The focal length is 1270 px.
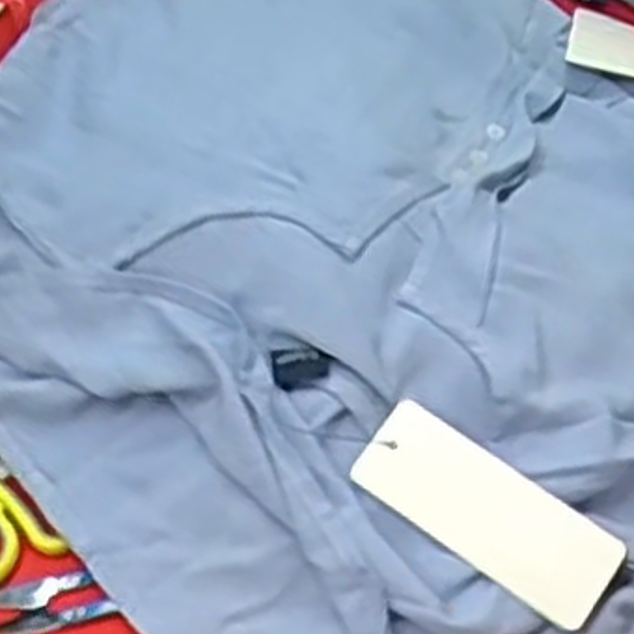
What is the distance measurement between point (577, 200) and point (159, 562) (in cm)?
28.7

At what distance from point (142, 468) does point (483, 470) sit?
0.157 m

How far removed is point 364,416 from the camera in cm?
57.8

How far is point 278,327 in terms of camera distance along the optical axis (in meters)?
0.589

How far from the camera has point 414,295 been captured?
0.603 m

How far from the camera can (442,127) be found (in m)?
0.672

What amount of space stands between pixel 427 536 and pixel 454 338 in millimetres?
95

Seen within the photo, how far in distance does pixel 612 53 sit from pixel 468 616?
358 mm

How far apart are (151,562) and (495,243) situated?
0.218 m

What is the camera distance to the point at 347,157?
2.051 feet

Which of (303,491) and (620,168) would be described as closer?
(303,491)

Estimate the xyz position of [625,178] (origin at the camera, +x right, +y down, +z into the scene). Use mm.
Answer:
(169, -76, 684)

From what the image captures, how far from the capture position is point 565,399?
1.912ft

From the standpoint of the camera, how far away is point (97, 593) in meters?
0.567

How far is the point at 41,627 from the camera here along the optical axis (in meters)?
0.562

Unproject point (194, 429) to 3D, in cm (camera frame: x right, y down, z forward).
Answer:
(-5.6, 5.2, 58.8)

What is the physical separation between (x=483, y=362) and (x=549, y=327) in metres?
0.040

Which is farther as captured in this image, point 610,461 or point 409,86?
point 409,86

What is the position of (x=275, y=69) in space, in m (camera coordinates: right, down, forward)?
(-0.021, -0.127, 0.652)

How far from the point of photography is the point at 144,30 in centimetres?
67.0
